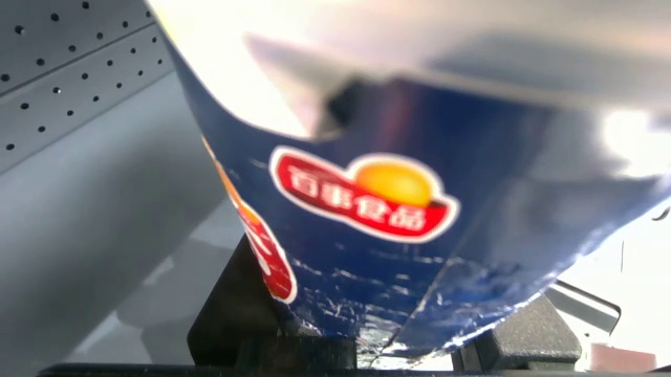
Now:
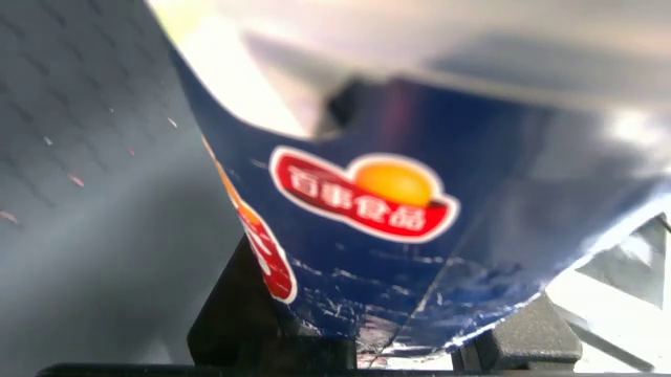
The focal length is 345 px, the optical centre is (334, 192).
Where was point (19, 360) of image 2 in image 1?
out of view
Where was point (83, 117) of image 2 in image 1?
[22, 82]
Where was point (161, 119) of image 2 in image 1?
[116, 89]
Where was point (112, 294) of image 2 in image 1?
[65, 269]
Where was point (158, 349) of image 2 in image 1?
[118, 322]
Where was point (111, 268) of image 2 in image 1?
[63, 242]
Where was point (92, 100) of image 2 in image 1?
[32, 62]
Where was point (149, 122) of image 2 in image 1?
[102, 91]
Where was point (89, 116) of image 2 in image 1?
[30, 81]
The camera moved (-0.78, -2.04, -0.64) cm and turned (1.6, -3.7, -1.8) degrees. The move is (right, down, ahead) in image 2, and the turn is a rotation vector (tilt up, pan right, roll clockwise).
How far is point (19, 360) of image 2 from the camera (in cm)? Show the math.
In image 1: out of view, so can't triangulate
Depth ≈ 21.2 cm
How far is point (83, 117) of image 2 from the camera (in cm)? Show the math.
In image 1: (22, 82)
Lens distortion: small
Corrected for the turn = (22, 82) rotated by (-1.6, 3.7, 1.8) degrees = (66, 89)
Parallax in y = 89 − 117 = -28 px
Pixels from centre = 89 − 192 = -103 px
Depth = (focal length × move down − pixels from centre × move ahead) / parallax = (345 × (-2.04) − (-103) × (-0.64)) / (-28) = (-703.8 − 65.92) / (-28) = -769.72 / (-28) = 27.5 cm
